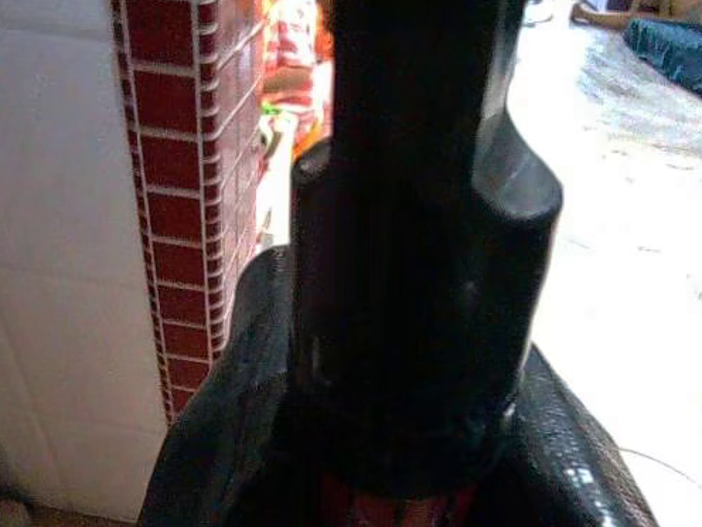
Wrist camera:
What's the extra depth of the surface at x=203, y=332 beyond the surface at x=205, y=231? ~8.1 cm
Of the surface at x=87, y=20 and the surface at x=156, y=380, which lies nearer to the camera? the surface at x=87, y=20
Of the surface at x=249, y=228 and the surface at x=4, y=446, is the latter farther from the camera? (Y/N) Y
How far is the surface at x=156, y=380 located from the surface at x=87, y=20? ~38.5 cm
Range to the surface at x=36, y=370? ~64.8 cm
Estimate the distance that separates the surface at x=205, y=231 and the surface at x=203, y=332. ~12.7 cm
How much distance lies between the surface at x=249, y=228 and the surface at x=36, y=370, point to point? ~31.4 cm
